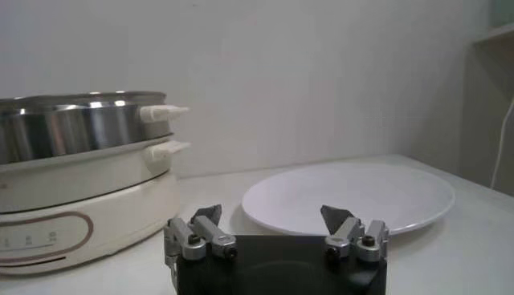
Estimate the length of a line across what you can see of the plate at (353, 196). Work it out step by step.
Physical size: about 29.1 cm
Opposite edges: (243, 195), (454, 195)
Apparent size = 454 - 243 = 211 px
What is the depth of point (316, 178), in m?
0.54
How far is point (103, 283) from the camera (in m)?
0.29
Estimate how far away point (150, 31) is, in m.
0.64
